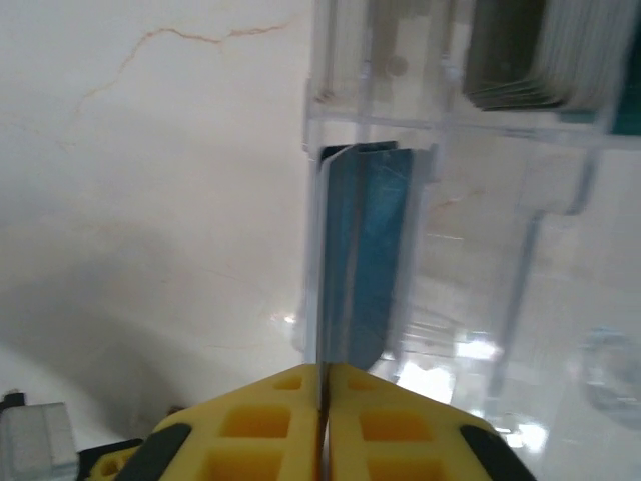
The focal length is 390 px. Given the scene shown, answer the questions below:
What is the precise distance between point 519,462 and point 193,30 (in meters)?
0.197

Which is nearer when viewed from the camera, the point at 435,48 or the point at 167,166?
the point at 435,48

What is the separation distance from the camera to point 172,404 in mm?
255

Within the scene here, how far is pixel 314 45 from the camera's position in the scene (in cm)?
16.4

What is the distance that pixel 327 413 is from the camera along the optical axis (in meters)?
0.073

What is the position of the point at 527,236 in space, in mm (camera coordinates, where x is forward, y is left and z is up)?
(159, -85, 1)

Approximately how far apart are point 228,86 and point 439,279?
13.0 cm

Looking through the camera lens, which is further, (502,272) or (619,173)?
(502,272)

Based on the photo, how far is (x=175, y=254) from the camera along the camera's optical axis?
0.218 metres

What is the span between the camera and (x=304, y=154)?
0.179 metres

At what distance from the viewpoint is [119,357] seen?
0.258 metres

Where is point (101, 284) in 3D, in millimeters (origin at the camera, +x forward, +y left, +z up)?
(243, 135, -27)

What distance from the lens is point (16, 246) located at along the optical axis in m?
0.257

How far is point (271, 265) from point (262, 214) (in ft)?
0.086

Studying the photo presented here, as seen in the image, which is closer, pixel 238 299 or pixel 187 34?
pixel 187 34

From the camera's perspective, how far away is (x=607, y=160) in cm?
14.3

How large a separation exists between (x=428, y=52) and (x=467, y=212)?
6.5cm
